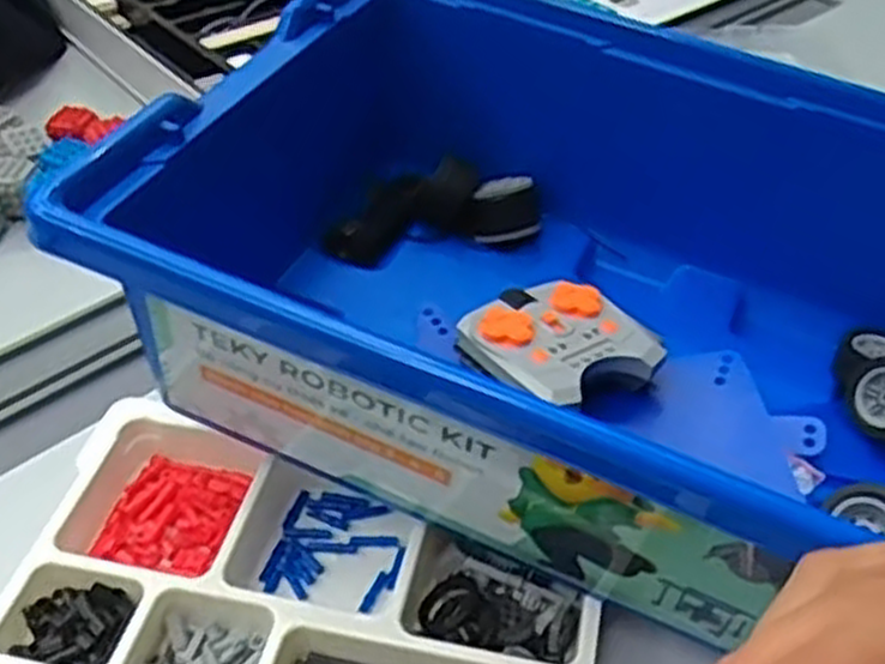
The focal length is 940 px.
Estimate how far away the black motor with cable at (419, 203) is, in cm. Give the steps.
Endpoints: (322, 238), (540, 199)
Actual size ~ 13.2 cm
Apparent size = sqrt((540 - 322)**2 + (238 - 199)**2) = 221 px
Distance = focal length * actual size / apparent size = 940 * 13.2 / 221 = 56.1 cm
